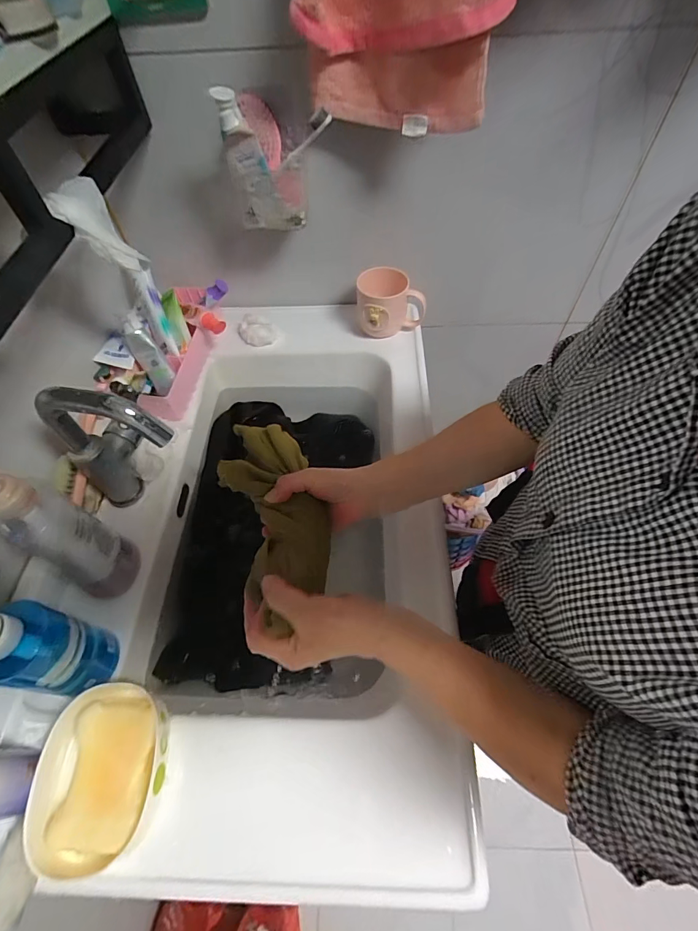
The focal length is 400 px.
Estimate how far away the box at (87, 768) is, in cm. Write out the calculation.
Opposite edges: (131, 682), (65, 880)
Physical size ≈ 19.2 cm
Size in pixels = √((131 - 65)² + (880 - 682)²) = 209 px
Distance = focal length × physical size / size in pixels = 400 × 19.2 / 209 = 36.7 cm
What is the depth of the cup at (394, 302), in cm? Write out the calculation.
Opposite edges: (385, 266), (385, 338)
Physical size ≈ 12.0 cm
Size in pixels = 338 - 266 = 72 px
Distance = focal length × physical size / size in pixels = 400 × 12.0 / 72 = 66.7 cm
